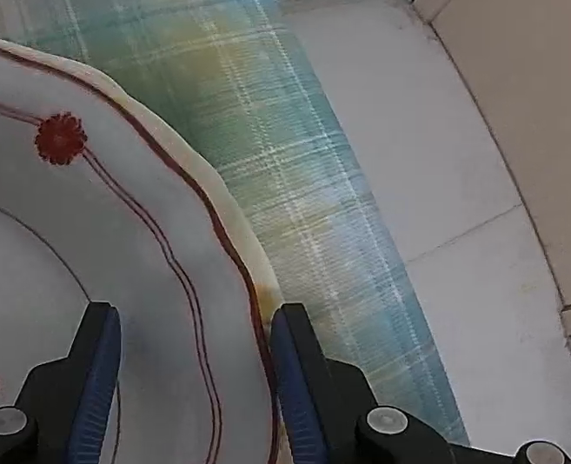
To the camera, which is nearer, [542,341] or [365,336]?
[365,336]

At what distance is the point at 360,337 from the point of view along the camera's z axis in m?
0.184

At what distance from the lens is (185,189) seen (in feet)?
0.404

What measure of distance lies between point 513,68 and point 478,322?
0.554 metres

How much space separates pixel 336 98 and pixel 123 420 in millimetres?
1037

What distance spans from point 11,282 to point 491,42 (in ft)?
3.953

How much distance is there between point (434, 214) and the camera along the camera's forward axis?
110.5 cm

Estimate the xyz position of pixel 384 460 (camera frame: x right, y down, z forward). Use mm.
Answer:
(16, 36, 78)

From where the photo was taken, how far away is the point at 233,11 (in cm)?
20.3

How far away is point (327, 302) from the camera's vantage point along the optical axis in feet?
0.602

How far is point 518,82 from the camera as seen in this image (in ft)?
3.570

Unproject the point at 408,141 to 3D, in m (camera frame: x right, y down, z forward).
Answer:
(0.271, -0.191, 1.133)

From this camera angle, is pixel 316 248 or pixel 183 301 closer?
pixel 183 301

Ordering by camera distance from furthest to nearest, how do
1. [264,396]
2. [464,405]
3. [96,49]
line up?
[464,405], [96,49], [264,396]

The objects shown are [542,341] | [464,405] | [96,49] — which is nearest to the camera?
[96,49]

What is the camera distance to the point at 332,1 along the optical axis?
1.172 meters

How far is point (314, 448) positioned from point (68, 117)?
0.306 feet

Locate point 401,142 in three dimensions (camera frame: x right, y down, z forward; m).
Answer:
(0.254, -0.188, 1.126)

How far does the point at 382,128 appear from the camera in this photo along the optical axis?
111.9 centimetres

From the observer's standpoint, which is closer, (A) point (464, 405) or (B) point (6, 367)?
(B) point (6, 367)

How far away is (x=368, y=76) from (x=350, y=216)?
102.0 centimetres

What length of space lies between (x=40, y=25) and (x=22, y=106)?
77 mm

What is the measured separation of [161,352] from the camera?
12.3cm
